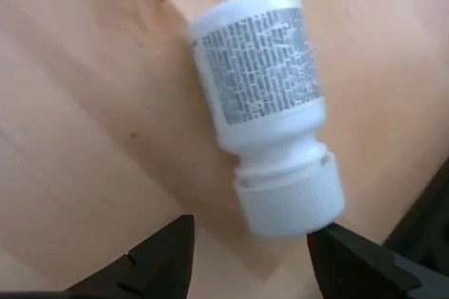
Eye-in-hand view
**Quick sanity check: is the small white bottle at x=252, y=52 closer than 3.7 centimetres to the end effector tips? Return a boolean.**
false

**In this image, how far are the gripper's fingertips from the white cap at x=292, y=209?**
about 2.4 centimetres

